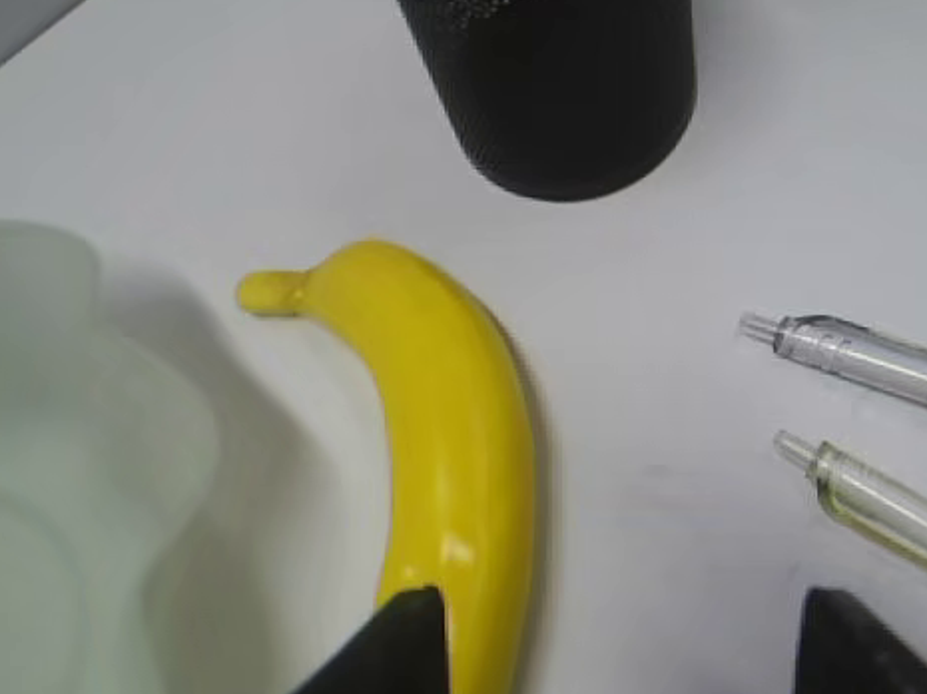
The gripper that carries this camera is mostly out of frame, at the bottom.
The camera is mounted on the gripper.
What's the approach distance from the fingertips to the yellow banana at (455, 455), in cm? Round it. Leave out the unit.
11
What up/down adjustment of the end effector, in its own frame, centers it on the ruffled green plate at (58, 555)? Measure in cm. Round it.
down by 6
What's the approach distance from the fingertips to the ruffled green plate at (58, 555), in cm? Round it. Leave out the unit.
13
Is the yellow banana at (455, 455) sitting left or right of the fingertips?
left
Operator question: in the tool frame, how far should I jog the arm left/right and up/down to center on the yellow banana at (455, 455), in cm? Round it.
left by 4 / down by 2
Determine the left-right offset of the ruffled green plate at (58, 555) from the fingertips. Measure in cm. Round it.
left by 15
